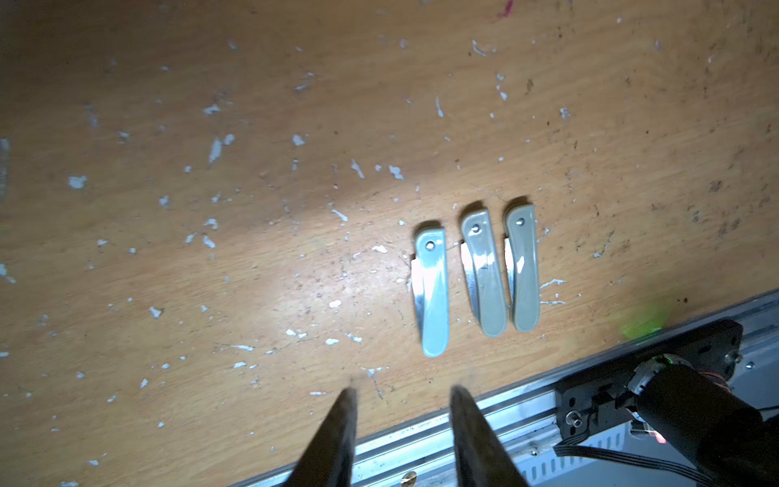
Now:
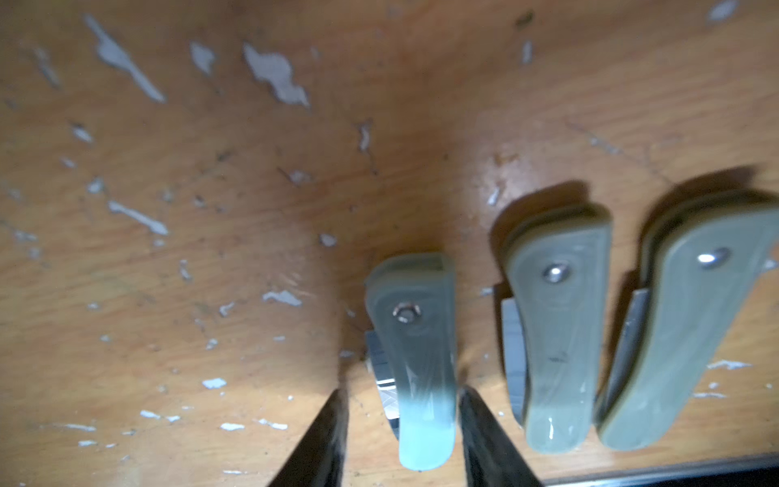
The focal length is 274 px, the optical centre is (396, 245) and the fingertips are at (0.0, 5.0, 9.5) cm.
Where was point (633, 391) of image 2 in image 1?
[518, 295]
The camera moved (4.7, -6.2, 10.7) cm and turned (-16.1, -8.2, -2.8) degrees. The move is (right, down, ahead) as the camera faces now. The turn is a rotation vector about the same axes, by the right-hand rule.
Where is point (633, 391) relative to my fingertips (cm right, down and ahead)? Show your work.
Same point in image 1: (518, 295)
Lens distortion: small
Corrected for the turn = (518, 295) rotated by (16.1, 8.2, 2.8) degrees = (565, 225)
Parallax in y = 225 - 391 = -166 px
Pixels from centre = 225 - 245 = -20 px
Depth = (focal length * move down - pixels from centre * move ahead) / parallax = (274 * (-6.2) - (-20) * 10.7) / (-166) = (-1698.8 - (-214)) / (-166) = -1484.8 / (-166) = 8.9 cm
Right of the camera: about 7.7 cm
Down from the camera: about 4.5 cm
From the fingertips = (right, down, depth) - fingertips = (7.7, 4.5, 8.9) - (0.0, 5.0, 9.5) = (7.7, -0.5, -0.6) cm
Between the fingers? no
